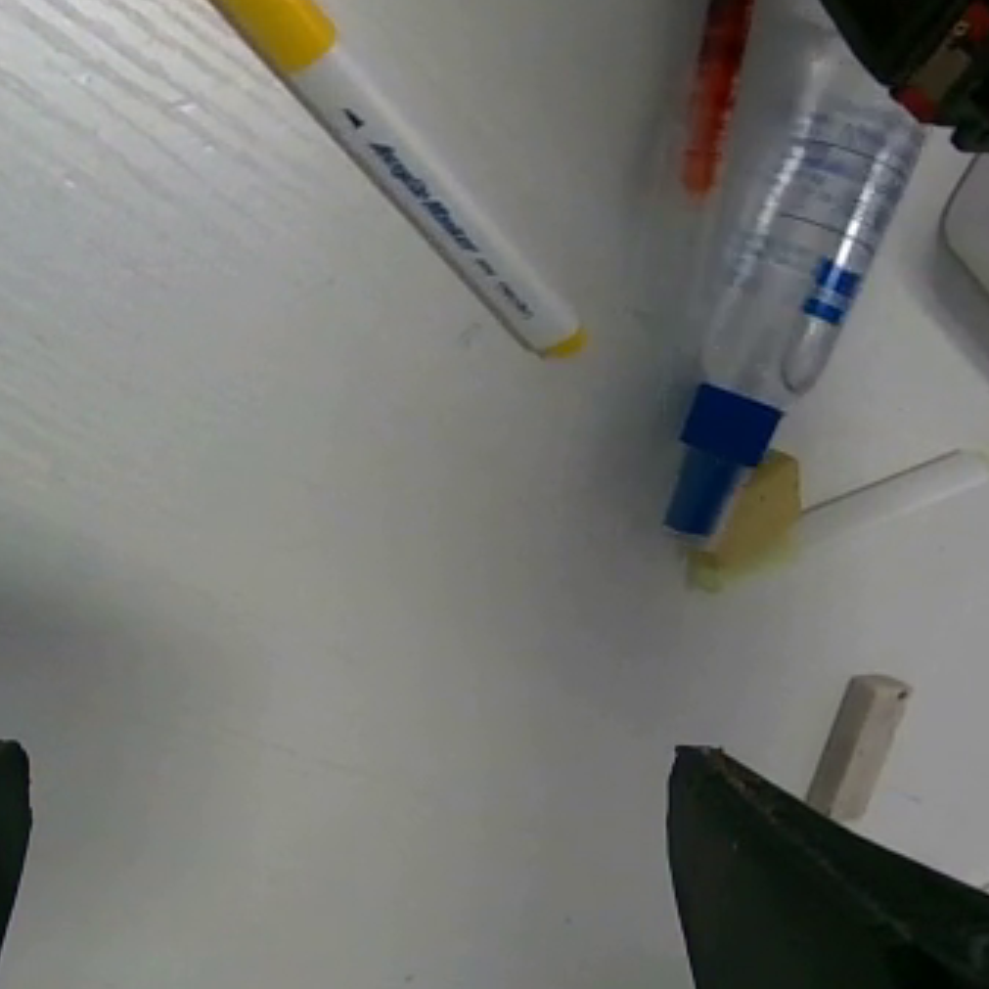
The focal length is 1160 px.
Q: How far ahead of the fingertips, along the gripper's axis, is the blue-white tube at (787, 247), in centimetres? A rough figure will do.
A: Approximately 17 cm
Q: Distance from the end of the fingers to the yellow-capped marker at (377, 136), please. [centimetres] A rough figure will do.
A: Approximately 15 cm
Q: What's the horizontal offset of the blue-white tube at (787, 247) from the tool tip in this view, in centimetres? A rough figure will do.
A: Right: 10 cm
